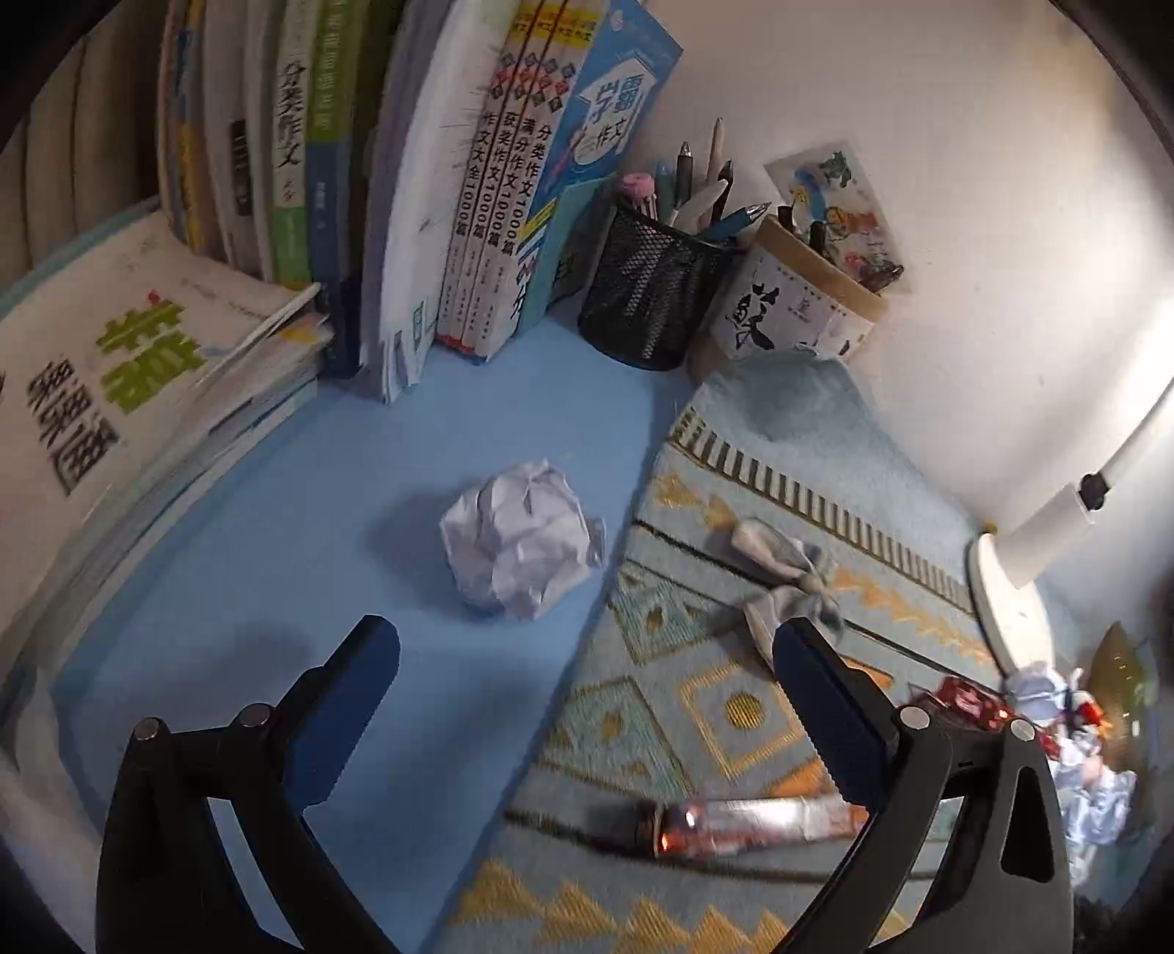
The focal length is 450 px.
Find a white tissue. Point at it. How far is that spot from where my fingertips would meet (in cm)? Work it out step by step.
Where the fingertips would meet: pixel (581, 606), depth ~ 13.1 cm
White tissue: pixel (519, 541), depth ~ 13.3 cm
Forward = object depth - fingertip depth = 13.3 - 13.1 = 0.2 cm
Right of the fingertips ~ -1.8 cm
Down from the fingertips ~ -1.9 cm
Straight-line distance = sqrt(forward**2 + right**2 + down**2) = sqrt(0.2**2 + (-1.8)**2 + (-1.9)**2) = 2.6 cm
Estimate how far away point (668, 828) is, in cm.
10.4
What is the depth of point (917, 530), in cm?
27.1
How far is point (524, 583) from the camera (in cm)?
13.5
